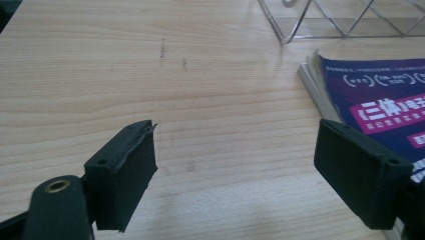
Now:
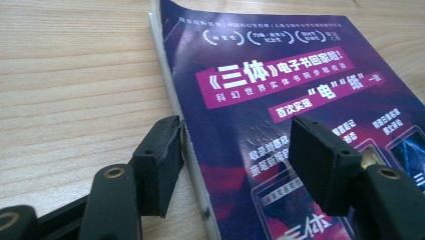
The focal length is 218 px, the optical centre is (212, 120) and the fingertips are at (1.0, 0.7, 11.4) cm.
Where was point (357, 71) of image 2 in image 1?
out of view
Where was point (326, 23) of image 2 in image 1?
out of view
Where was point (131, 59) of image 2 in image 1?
[292, 96]
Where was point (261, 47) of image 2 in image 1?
[388, 88]
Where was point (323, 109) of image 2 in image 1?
out of view
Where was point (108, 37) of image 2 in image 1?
[274, 80]
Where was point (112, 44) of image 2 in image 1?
[278, 85]
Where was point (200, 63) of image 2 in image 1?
[349, 100]
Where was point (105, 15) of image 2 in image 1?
[267, 64]
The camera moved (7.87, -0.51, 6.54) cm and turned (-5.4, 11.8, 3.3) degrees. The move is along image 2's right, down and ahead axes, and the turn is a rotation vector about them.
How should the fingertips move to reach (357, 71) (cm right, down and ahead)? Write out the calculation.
Match in image 1: out of view, so can't triangulate
Depth by eye ≈ 16.3 cm
Right of the camera = (x − centre x) × depth ÷ focal length = (357 − 212) × 16.3 ÷ 218 = 10.8 cm
Down from the camera = (y − centre y) × depth ÷ focal length = (71 − 120) × 16.3 ÷ 218 = -3.7 cm
From the fingertips = (right, down, depth) − fingertips = (10.8, -3.7, 16.3) − (1.0, 0.7, 11.4) = (9.8, -4.4, 4.9) cm
Would closing now pinch that exact spot? no
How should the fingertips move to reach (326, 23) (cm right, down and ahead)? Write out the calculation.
Match in image 1: out of view, so can't triangulate
Depth by eye ≈ 19.0 cm
Right of the camera = (x − centre x) × depth ÷ focal length = (326 − 212) × 19.0 ÷ 218 = 9.9 cm
Down from the camera = (y − centre y) × depth ÷ focal length = (23 − 120) × 19.0 ÷ 218 = -8.5 cm
From the fingertips = (right, down, depth) − fingertips = (9.9, -8.5, 19.0) − (1.0, 0.7, 11.4) = (8.9, -9.2, 7.6) cm
Would closing now pinch that exact spot? no
